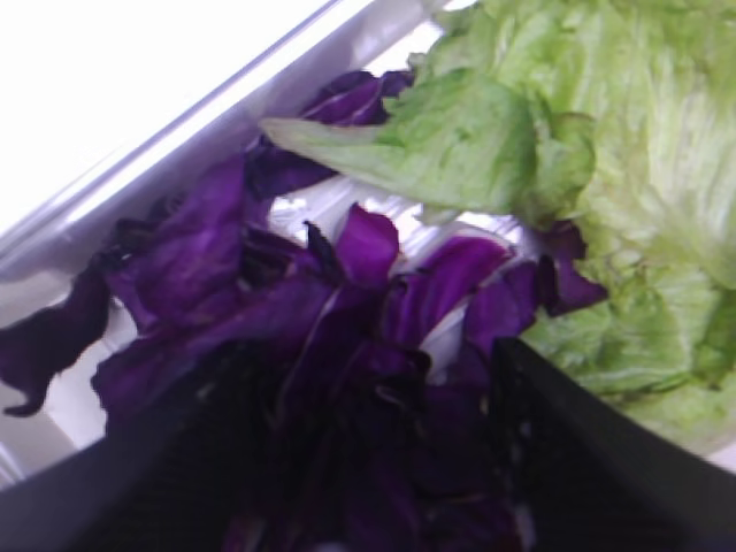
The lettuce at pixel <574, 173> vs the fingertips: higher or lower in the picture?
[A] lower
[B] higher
[B]
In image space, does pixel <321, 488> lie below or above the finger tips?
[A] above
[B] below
[B]
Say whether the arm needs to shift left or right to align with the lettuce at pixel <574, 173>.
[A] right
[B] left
[A]
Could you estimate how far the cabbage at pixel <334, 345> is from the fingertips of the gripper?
12 mm
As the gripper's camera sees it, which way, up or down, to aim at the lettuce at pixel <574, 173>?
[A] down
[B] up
[B]
